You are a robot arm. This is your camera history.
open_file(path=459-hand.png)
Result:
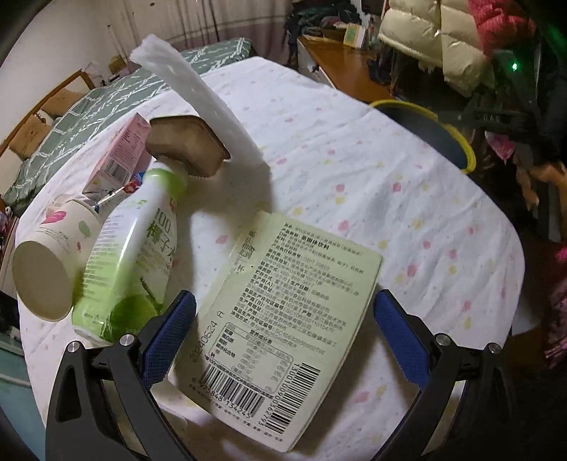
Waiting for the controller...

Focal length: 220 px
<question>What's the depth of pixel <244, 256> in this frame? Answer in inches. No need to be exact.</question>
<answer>Around 5 inches.</answer>
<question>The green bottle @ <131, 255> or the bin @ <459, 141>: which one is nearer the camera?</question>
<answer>The green bottle.</answer>
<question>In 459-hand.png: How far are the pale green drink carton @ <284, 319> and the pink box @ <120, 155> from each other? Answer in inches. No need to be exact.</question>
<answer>Around 9 inches.</answer>
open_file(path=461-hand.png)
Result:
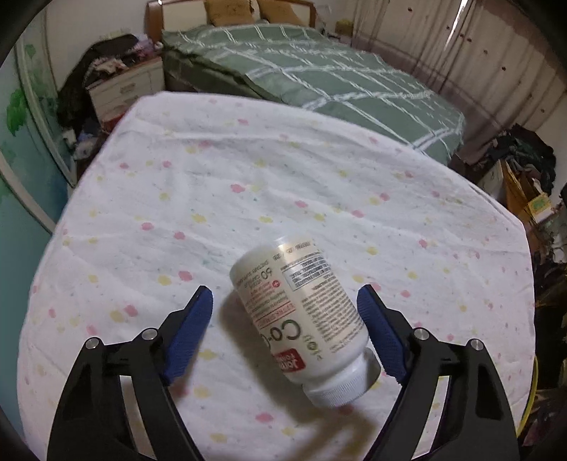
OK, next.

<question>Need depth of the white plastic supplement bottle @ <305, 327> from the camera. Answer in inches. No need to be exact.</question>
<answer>Around 3 inches.</answer>
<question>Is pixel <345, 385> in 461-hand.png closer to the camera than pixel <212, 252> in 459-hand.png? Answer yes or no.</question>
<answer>Yes.</answer>
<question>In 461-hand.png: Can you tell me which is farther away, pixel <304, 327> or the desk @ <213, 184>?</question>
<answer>The desk @ <213, 184>.</answer>
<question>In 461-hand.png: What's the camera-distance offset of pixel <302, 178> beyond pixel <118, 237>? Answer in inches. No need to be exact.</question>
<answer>Around 2 inches.</answer>
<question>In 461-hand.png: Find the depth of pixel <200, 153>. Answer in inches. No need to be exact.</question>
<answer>Around 7 inches.</answer>
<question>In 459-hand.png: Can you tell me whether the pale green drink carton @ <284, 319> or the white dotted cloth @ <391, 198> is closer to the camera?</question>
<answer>The pale green drink carton.</answer>
